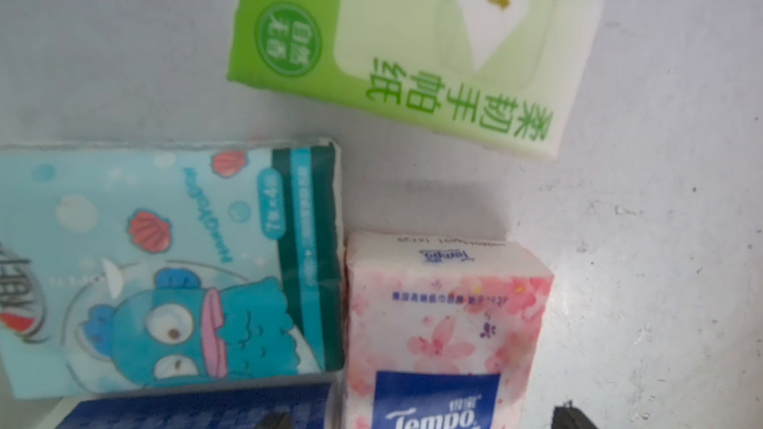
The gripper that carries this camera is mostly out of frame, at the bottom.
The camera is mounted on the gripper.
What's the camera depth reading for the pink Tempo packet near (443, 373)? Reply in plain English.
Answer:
Measured from the camera, the pink Tempo packet near (443, 373) is 3.7 in away.
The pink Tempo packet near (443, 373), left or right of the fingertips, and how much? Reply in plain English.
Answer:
Relative to the jaws, the side-to-side position of the pink Tempo packet near (443, 373) is 0.4 in right.
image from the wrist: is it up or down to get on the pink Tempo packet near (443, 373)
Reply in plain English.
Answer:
From the wrist cam's viewpoint, getting the tool on the pink Tempo packet near (443, 373) means going up.
